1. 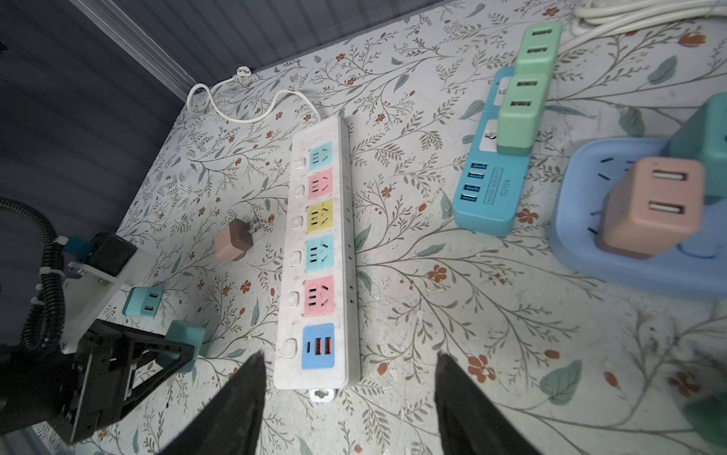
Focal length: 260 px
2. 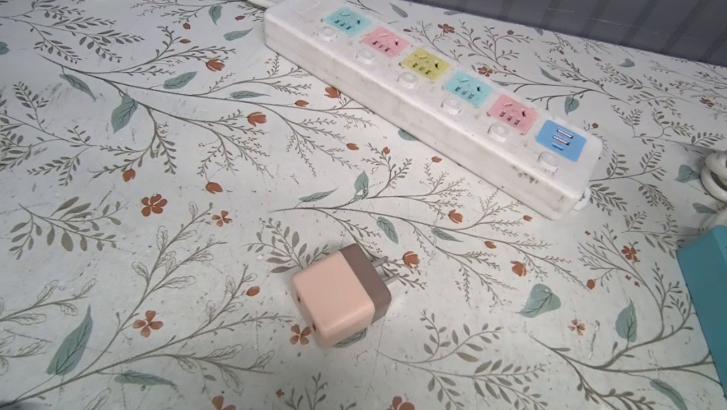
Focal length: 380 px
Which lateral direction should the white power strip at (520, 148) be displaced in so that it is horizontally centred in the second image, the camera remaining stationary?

left

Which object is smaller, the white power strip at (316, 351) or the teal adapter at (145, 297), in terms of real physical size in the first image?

teal adapter

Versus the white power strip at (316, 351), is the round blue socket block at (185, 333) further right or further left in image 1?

left

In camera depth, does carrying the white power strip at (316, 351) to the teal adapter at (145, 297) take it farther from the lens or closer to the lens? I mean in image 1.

farther

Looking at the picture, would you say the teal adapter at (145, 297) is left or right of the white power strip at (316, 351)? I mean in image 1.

left

